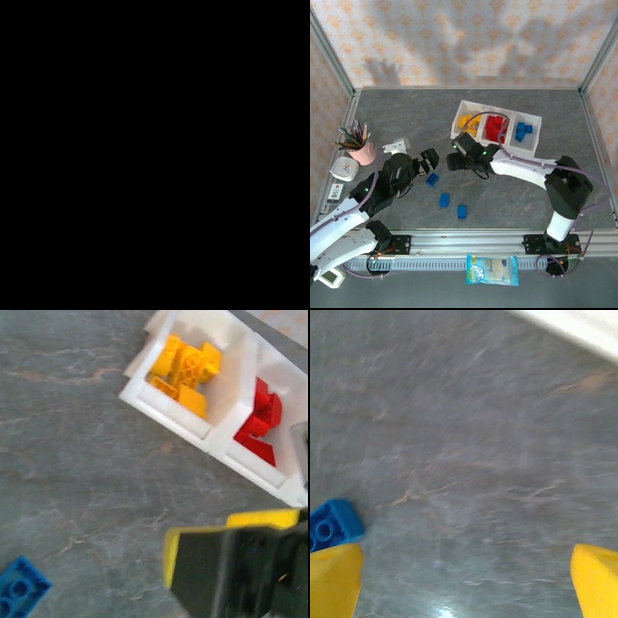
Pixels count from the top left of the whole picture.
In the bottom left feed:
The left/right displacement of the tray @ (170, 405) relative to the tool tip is 1.8 cm to the right.
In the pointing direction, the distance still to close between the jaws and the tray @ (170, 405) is 27.1 cm.
